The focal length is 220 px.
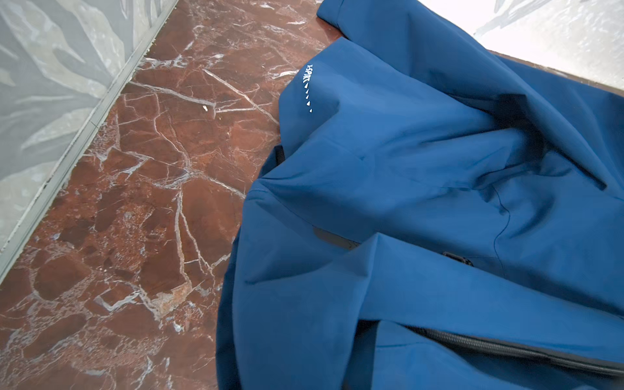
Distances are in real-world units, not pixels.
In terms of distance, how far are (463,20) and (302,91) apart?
0.427 m

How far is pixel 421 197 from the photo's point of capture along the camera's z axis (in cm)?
24.6

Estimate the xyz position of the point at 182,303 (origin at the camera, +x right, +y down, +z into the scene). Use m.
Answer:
(-0.116, 0.093, 0.198)

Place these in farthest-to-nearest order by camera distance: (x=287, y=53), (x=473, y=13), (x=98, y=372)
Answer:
(x=473, y=13)
(x=287, y=53)
(x=98, y=372)

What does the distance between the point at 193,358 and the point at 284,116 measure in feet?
0.805

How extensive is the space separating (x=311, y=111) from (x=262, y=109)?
8.1 centimetres

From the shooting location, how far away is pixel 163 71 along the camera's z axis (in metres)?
0.288

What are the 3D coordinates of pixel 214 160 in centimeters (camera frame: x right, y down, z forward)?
(-11.1, -3.6, 25.4)

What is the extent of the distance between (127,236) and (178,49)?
24.8cm

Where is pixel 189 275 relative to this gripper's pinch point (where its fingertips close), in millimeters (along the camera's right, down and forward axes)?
(-114, 21, 113)

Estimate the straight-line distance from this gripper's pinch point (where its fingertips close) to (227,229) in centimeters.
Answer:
16.0

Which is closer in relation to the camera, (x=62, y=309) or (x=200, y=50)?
(x=62, y=309)

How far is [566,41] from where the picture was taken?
1.484 feet

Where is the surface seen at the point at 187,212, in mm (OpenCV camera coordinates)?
(-129, 17, 228)

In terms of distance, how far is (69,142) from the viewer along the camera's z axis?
0.278 meters

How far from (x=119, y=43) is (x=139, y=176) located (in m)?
0.238

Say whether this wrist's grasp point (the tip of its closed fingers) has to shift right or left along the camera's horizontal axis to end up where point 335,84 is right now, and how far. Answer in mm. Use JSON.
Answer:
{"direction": "right", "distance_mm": 30}

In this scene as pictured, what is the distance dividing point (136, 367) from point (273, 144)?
23.3 centimetres

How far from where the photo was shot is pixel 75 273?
0.192m

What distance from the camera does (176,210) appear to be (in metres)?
0.227

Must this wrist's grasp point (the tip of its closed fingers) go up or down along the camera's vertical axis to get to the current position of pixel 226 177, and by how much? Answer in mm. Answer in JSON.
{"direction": "up", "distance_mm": 68}

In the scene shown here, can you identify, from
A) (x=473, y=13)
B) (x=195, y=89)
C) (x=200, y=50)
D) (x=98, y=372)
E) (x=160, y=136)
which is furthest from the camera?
(x=473, y=13)

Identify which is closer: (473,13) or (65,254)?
(65,254)

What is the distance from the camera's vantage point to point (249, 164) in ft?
0.853

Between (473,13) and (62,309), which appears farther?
(473,13)

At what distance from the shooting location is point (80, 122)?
287mm

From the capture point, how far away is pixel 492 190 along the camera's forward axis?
0.258 meters
